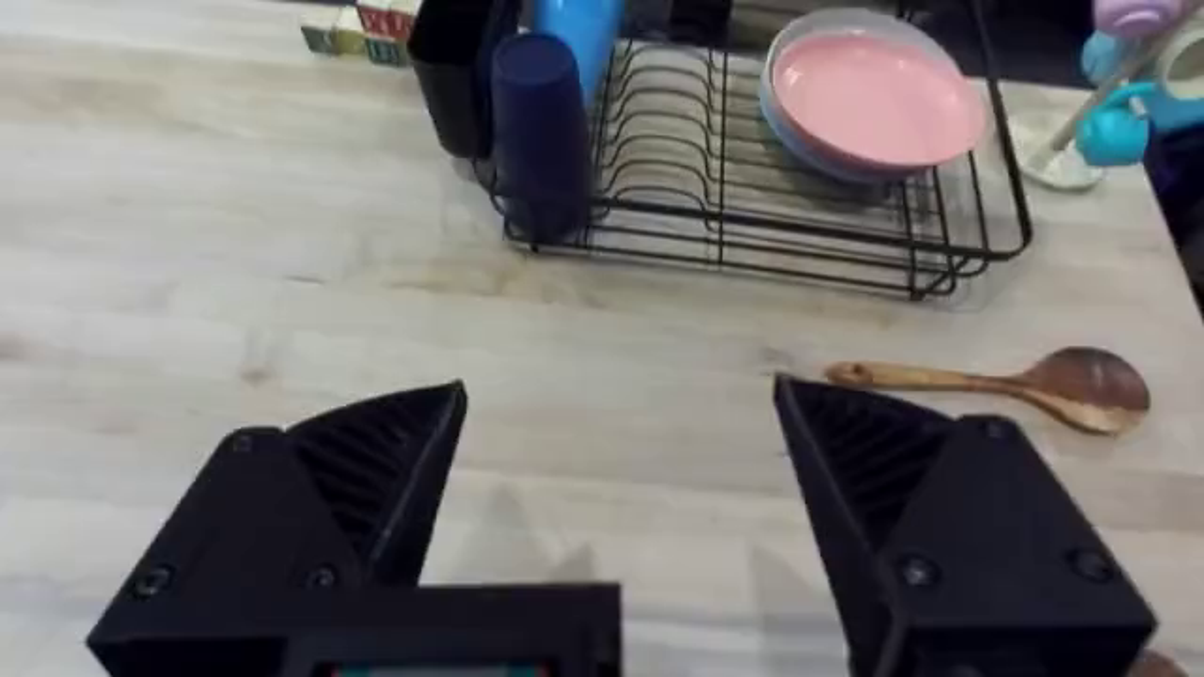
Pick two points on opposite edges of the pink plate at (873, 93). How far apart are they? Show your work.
Actual size ≈ 17.4 cm
Edge pixels: (774, 75), (983, 130)
Size in the image = √((983 - 774)² + (130 - 75)²) = 216 px
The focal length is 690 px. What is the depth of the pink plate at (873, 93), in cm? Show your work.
Depth = focal length × actual size / size in the image = 690 × 17.4 / 216 = 55.6 cm
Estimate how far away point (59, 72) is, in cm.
61.4
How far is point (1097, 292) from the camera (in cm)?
58.3
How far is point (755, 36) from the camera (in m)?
1.855
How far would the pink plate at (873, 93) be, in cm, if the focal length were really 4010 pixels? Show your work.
Depth = focal length × actual size / size in the image = 4010 × 17.4 / 216 = 323.0 cm
